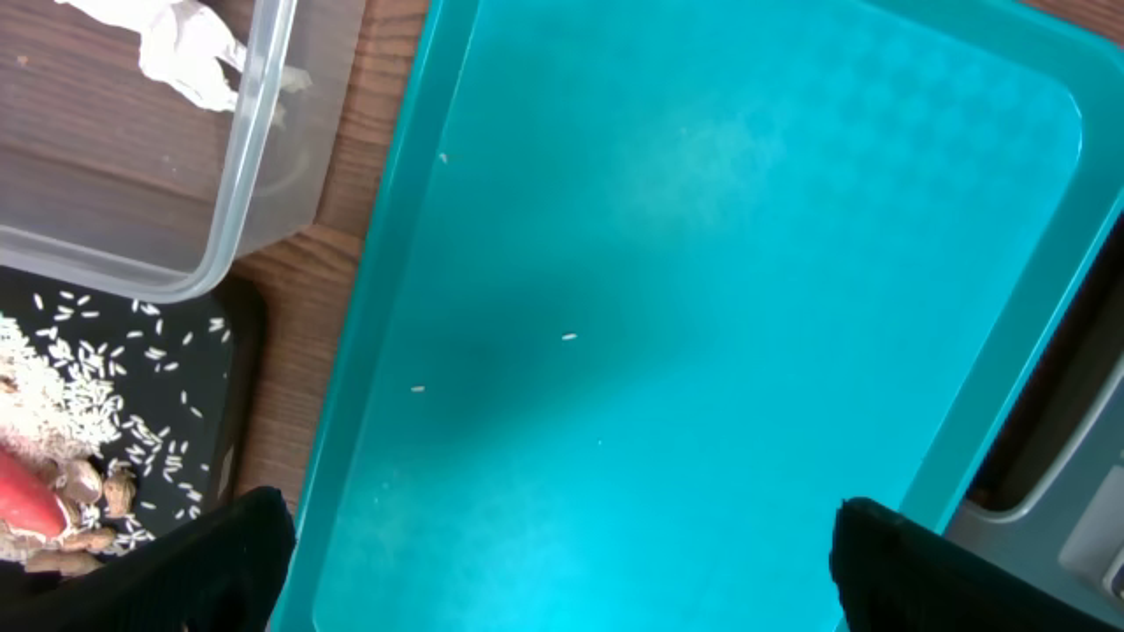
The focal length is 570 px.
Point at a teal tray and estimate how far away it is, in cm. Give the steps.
Pixel: (775, 192)
Edges: (350, 315), (1059, 315)
Size in the image = 1059 - 350 = 709 px
Actual size ~ 31.8 cm
Depth = focal length * actual size / size in the image = 570 * 31.8 / 709 = 25.6 cm
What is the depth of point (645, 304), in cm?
26.2
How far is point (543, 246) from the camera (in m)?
0.254
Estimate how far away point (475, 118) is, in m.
0.240
